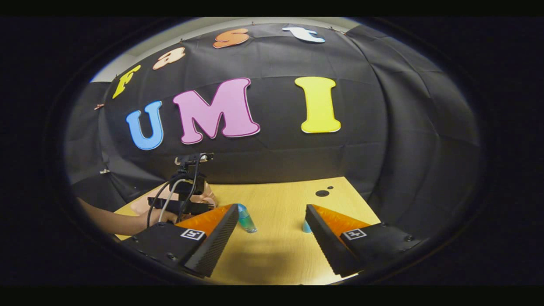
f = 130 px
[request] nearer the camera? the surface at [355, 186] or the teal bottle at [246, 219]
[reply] Going with the teal bottle at [246, 219].
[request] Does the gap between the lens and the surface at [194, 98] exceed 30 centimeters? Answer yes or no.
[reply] Yes.
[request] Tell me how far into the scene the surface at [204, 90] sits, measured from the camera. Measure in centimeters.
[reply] I'd say 41.9 centimeters.
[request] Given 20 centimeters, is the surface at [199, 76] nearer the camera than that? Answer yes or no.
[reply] No.
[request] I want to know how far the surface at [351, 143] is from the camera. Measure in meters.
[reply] It's roughly 0.507 meters from the lens.
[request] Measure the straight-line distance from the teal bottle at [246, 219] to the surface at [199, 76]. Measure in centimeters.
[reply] I'd say 61.6 centimeters.
